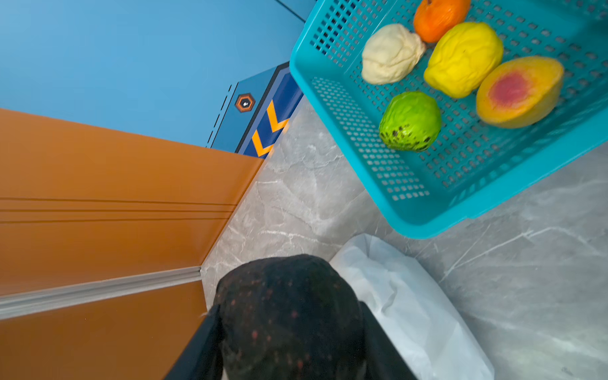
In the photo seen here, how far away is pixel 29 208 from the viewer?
0.452 meters

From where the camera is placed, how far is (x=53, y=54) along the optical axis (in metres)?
0.312

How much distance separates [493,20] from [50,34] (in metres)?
0.591

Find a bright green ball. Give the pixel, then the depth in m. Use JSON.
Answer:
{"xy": [409, 120], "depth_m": 0.283}

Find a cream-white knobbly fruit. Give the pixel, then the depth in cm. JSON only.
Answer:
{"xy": [390, 55], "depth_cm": 31.4}

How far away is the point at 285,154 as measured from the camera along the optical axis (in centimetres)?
56.4

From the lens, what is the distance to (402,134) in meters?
0.290

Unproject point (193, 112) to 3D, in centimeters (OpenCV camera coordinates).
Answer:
(-23.9, -15.7, 47.0)

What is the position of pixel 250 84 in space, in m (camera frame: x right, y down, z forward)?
(-0.119, -0.215, 0.487)

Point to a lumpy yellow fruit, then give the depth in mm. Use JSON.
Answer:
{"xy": [464, 58], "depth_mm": 251}

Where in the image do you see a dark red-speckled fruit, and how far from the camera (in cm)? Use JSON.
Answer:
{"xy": [290, 315], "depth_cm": 6.7}

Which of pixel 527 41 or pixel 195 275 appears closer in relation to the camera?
pixel 527 41

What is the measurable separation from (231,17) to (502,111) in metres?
0.414

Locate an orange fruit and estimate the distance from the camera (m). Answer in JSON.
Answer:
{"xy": [441, 13], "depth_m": 0.289}

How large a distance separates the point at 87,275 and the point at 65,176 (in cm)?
42.5

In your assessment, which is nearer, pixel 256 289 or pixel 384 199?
pixel 256 289

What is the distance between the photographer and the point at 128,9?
318 mm

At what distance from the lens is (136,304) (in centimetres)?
76.7

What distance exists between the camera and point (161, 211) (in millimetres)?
628

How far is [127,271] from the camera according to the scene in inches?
29.86

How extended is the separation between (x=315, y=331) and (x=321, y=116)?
1.010 feet

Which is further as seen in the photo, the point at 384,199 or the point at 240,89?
the point at 240,89
